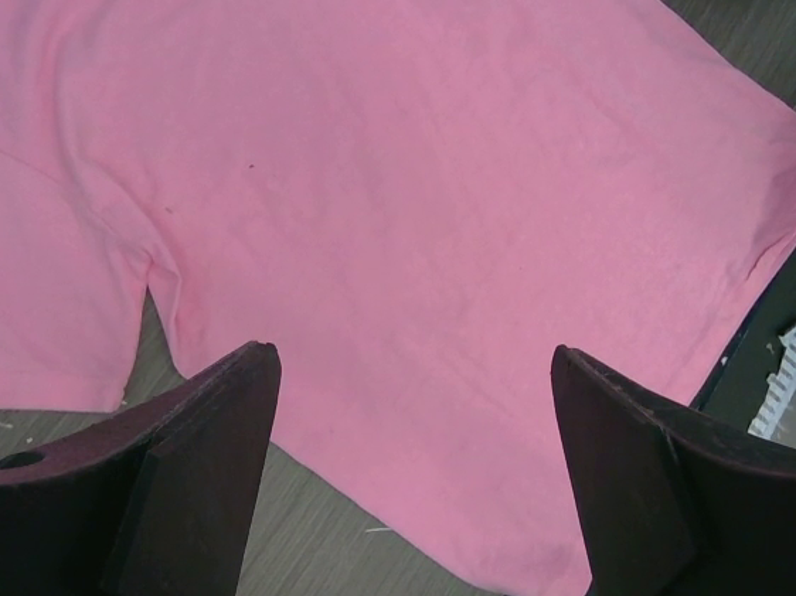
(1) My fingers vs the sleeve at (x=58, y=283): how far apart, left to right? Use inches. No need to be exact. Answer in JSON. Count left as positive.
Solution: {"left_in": 9}
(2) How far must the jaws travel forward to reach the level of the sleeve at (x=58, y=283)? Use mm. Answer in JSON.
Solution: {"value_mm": 140}
